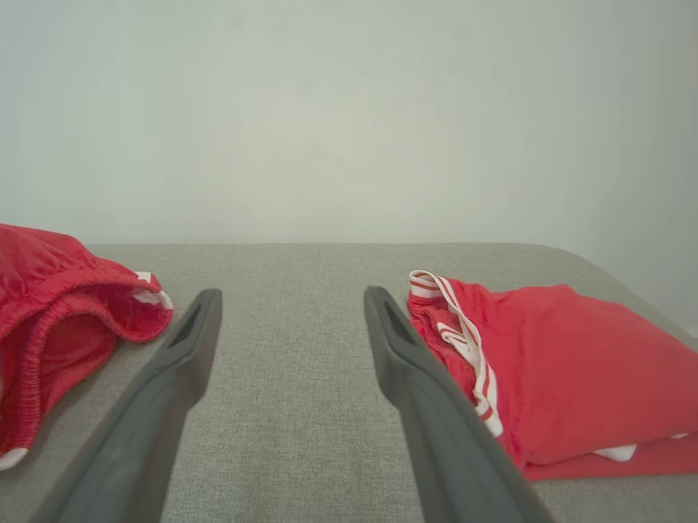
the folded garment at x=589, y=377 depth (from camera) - 233 millimeters.
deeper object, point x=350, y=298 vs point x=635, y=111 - Point x=635, y=111.
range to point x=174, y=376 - 74 millimeters.
